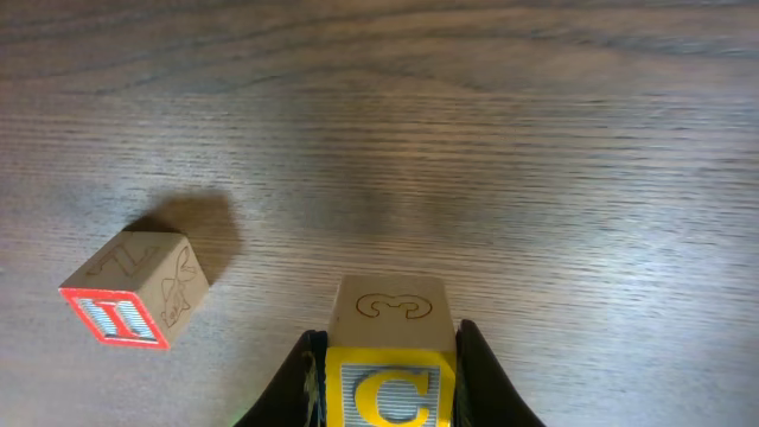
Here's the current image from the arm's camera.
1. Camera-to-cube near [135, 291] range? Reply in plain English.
Seen from the camera, the cube near [135, 291] lies at a depth of 123 mm.
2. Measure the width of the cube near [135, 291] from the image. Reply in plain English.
The cube near [135, 291] has a width of 46 mm.
